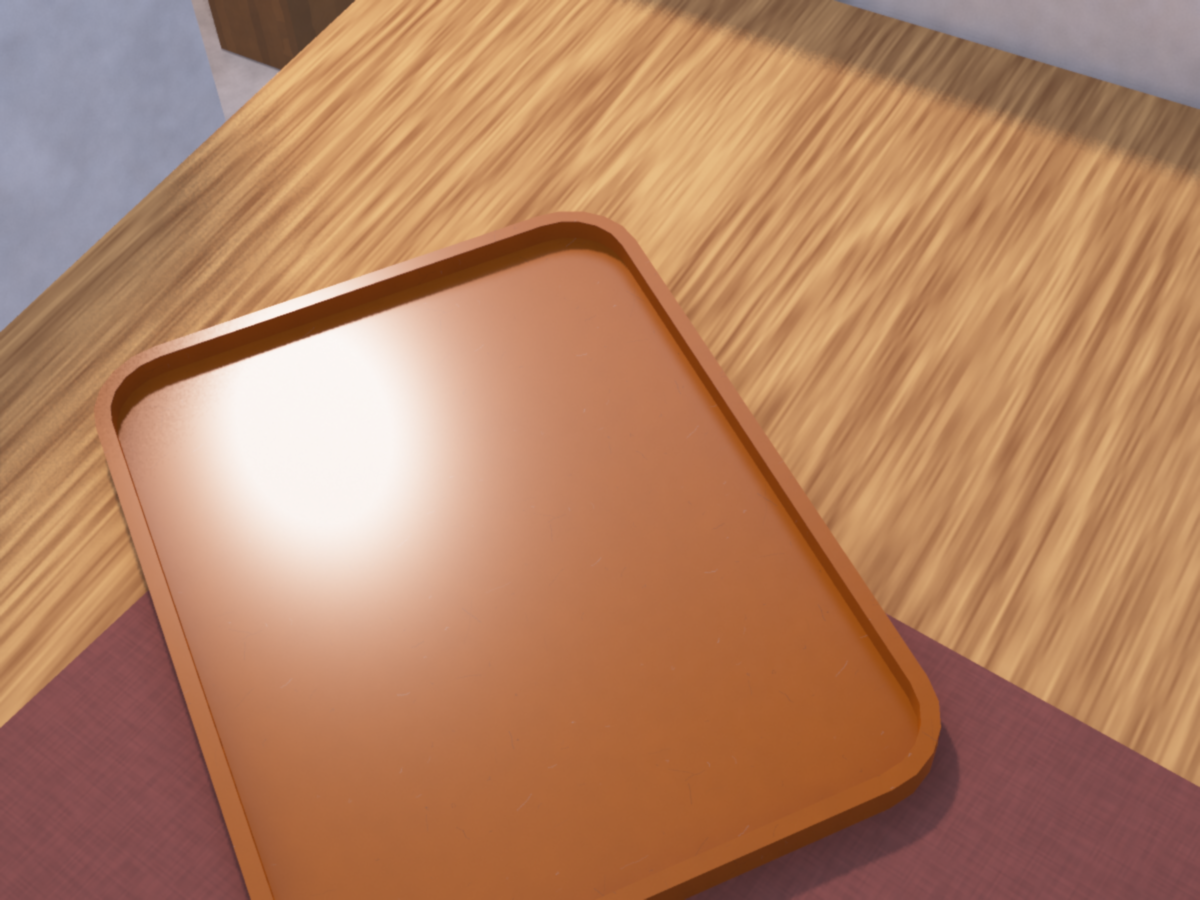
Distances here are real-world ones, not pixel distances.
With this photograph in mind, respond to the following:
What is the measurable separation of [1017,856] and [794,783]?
6.7cm

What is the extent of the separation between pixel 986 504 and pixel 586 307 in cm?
16.4

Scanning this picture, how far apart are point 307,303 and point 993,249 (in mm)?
259

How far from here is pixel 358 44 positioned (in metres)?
0.746

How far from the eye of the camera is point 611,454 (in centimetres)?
58.6

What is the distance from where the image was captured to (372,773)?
513mm

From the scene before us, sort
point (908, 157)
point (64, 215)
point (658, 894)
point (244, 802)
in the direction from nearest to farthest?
1. point (658, 894)
2. point (244, 802)
3. point (908, 157)
4. point (64, 215)

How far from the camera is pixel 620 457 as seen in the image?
585mm

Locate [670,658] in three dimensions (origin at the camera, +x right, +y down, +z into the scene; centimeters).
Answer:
(2.2, 6.5, 53.3)

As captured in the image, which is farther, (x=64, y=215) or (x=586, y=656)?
(x=64, y=215)

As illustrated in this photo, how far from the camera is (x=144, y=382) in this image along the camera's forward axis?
619 millimetres

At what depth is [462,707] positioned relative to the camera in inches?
20.69

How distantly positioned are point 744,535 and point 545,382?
98 millimetres

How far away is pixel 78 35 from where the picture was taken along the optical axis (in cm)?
94.5

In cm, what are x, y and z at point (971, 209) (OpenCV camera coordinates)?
(14.4, -9.3, 65.9)

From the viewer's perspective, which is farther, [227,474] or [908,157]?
[908,157]

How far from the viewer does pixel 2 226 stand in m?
0.948
